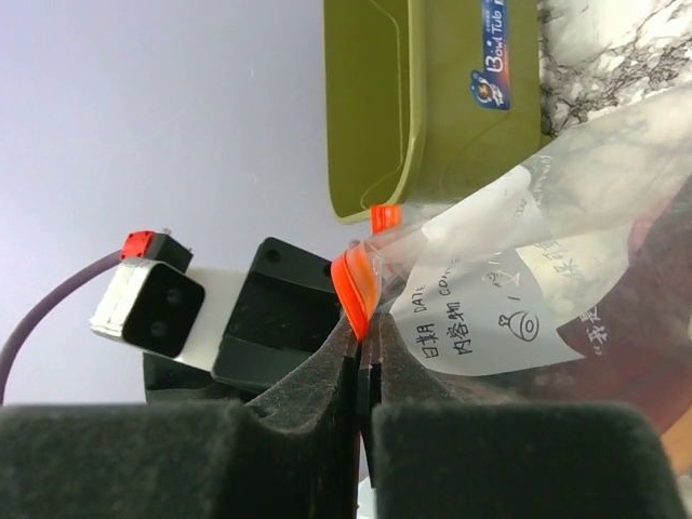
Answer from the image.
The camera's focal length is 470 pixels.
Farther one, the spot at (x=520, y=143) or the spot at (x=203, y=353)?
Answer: The spot at (x=520, y=143).
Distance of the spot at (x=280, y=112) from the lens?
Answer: 0.727 m.
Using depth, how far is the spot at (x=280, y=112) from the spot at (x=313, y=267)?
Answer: 0.534 m.
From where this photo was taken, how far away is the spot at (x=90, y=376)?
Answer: 0.682 m.
